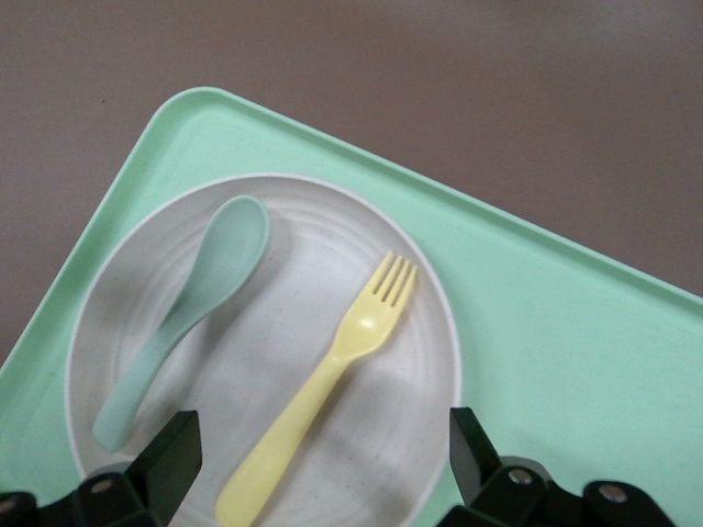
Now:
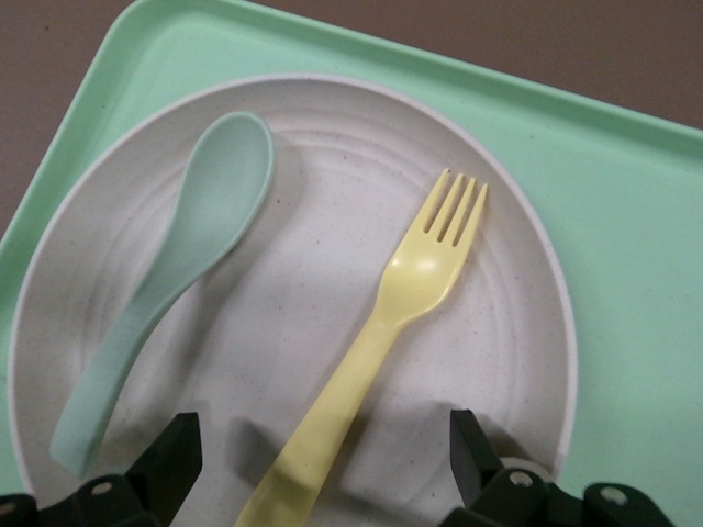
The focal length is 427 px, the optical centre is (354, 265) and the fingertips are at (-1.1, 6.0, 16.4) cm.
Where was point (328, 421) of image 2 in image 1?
[292, 425]
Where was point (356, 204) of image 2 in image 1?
[327, 267]
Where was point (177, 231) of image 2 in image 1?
[195, 277]
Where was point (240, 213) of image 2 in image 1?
[241, 267]
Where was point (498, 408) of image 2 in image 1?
[412, 425]
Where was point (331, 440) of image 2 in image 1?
[293, 438]
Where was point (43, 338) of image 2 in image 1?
[91, 348]
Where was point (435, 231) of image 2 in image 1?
[380, 294]
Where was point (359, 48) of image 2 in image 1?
[339, 150]
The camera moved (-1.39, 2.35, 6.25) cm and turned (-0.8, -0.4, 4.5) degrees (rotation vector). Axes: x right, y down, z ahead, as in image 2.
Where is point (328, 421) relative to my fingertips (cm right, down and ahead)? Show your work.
Same point in image 1: (292, 425)
Lens distortion: small
Without the rotation = (292, 425) rotated by (0.8, 0.4, -4.5) degrees = (308, 422)
Disparity in x = 308 - 328 = -20 px
Pixels from centre = 308 - 354 = -46 px
Depth = (focal length · move right - pixels from centre · move ahead) / disparity = (427 · (-1.39) - (-46) · 6.25) / (-20) = (-593.53 - (-287.5)) / (-20) = -306.03 / (-20) = 15.3 cm
Right of the camera = (x - centre x) · depth / focal length = (328 - 354) · 15.3 / 427 = -0.9 cm
Down from the camera = (y - centre y) · depth / focal length = (421 - 265) · 15.3 / 427 = 5.6 cm
Offset = (right, down, depth) - fingertips = (-0.9, 5.6, 15.3) - (-1.1, 6.0, 16.4) = (0.2, -0.4, -1.1) cm
Between the fingers? yes
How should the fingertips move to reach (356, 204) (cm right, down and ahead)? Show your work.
Same point in image 1: (327, 267)
Lens distortion: small
Without the rotation = (327, 267) rotated by (0.8, 0.4, -4.5) degrees = (330, 263)
Disparity in y = 263 - 204 = 59 px
Pixels from centre = 263 - 265 = -2 px
Depth = (focal length · move down - pixels from centre · move ahead) / disparity = (427 · 2.35 - (-2) · 6.25) / 59 = (1003.45 - (-12.5)) / 59 = 1015.95 / 59 = 17.2 cm
Right of the camera = (x - centre x) · depth / focal length = (356 - 354) · 17.2 / 427 = 0.1 cm
Down from the camera = (y - centre y) · depth / focal length = (204 - 265) · 17.2 / 427 = -2.5 cm
Offset = (right, down, depth) - fingertips = (0.1, -2.5, 17.2) - (-1.1, 6.0, 16.4) = (1.2, -8.5, 0.8) cm
Between the fingers? no
